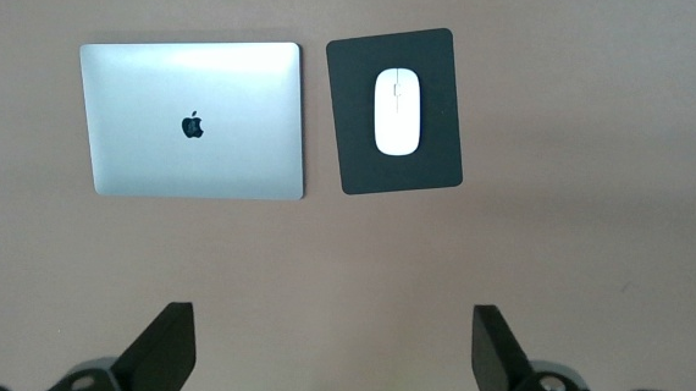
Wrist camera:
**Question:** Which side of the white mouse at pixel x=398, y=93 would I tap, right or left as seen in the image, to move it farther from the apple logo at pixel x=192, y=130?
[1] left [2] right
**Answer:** 1

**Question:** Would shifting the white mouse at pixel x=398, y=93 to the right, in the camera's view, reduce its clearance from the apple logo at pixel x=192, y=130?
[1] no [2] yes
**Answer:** 1

